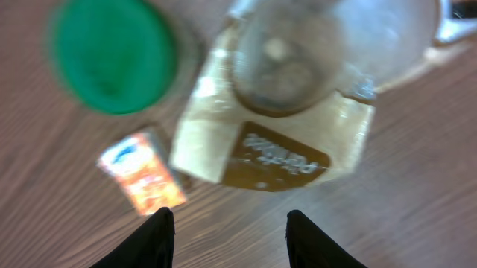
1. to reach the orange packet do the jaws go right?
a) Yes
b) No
b) No
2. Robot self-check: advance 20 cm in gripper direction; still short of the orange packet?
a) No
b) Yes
a) No
